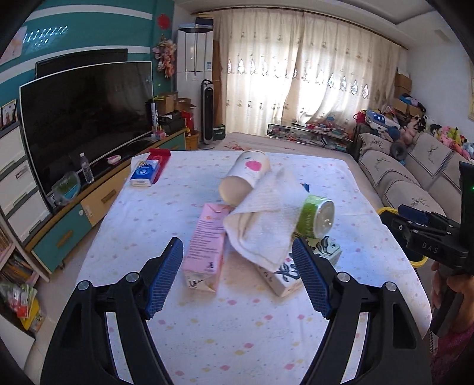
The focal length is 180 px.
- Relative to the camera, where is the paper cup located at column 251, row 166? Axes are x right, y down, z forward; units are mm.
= 23, -41, 259
